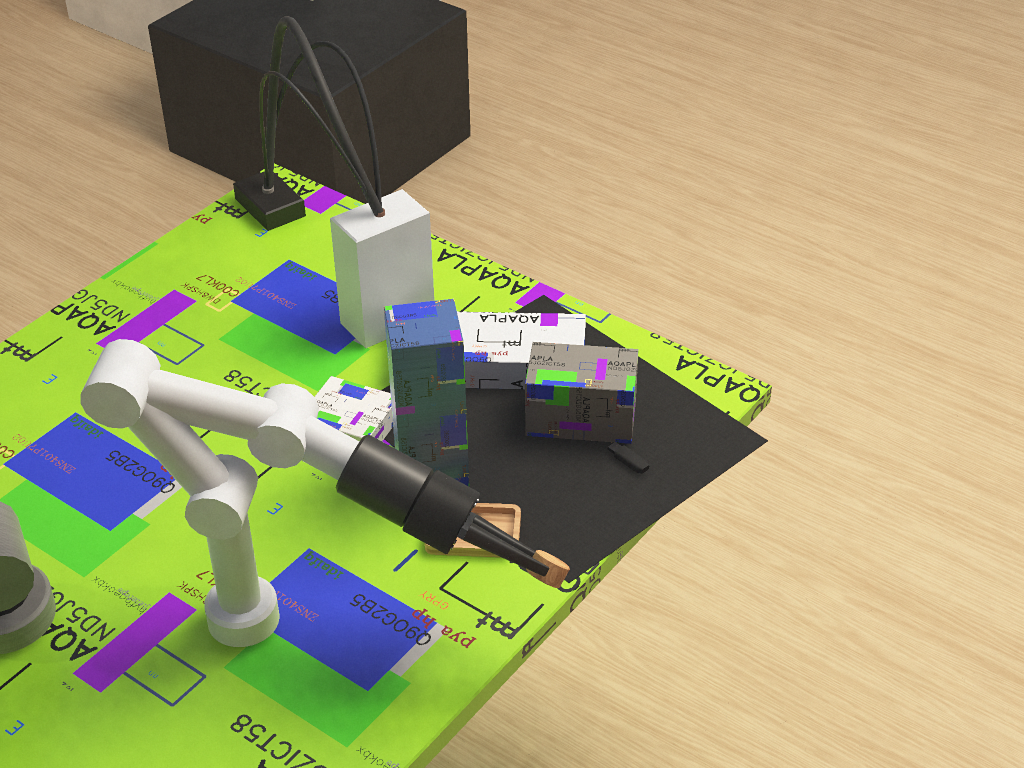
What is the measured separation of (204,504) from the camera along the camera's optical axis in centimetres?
150.6

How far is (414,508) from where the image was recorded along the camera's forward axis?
1.496m

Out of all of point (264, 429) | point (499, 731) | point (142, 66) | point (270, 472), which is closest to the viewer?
point (264, 429)

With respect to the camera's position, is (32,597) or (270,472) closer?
(32,597)

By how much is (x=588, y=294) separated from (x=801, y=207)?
19.90 inches

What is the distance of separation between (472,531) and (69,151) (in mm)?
2242

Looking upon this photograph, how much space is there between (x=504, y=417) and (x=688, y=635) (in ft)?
2.411

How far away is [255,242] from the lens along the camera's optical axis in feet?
6.988

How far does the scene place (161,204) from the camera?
10.890 ft

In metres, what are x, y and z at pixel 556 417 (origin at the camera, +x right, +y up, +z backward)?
(0.049, -0.037, -1.826)

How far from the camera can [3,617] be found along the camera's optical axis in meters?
1.616

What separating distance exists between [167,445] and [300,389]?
0.139 m

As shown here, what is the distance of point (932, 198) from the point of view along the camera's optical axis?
10.840 feet

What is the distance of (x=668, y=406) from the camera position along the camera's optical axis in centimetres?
188.5

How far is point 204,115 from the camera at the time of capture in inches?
130.36

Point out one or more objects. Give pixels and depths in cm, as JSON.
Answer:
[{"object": "box", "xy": [428, 385], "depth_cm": 168.8}]

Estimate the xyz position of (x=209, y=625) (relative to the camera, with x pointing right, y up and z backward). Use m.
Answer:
(-0.294, -0.235, -1.628)

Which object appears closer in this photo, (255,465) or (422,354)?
(422,354)
